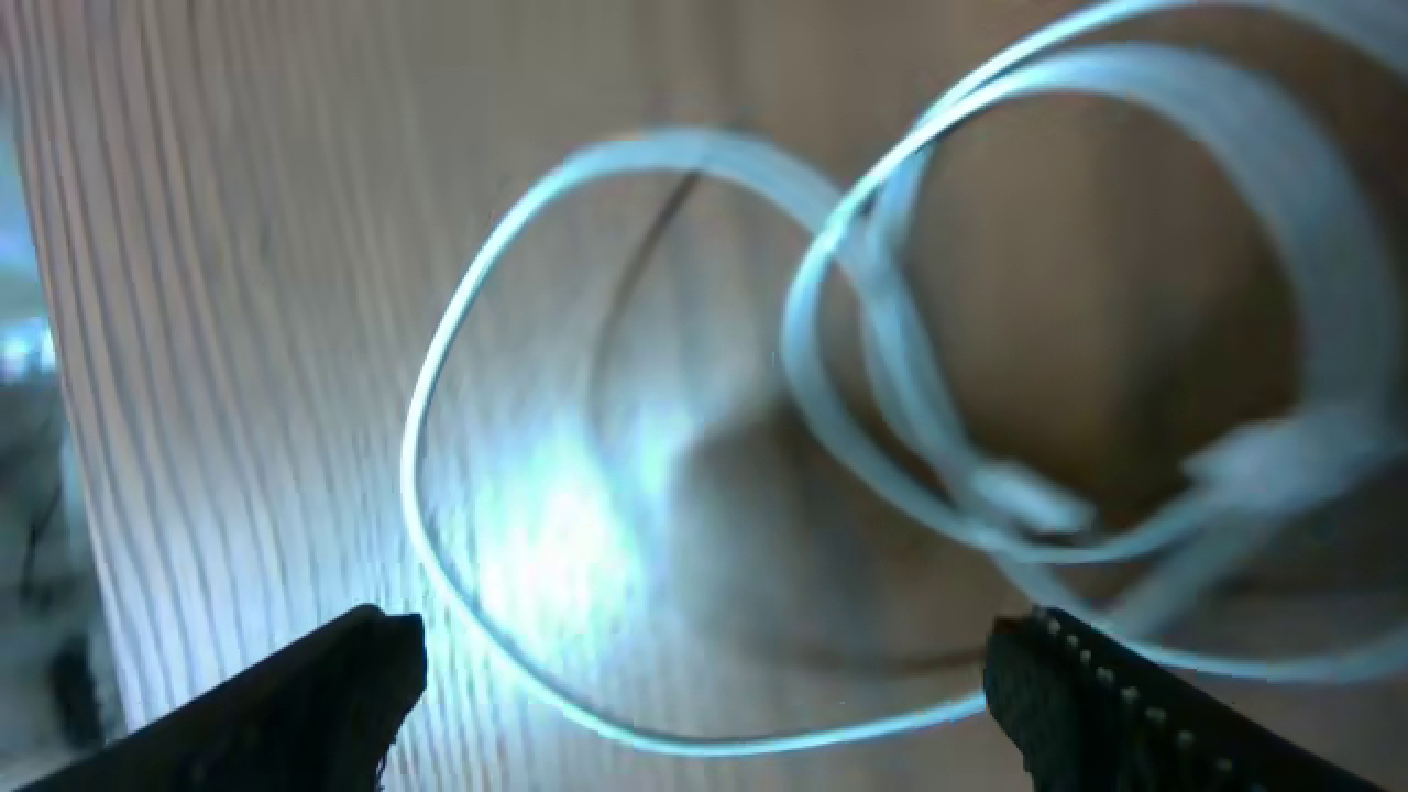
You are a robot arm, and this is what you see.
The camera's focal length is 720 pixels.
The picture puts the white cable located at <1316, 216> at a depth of 12 cm.
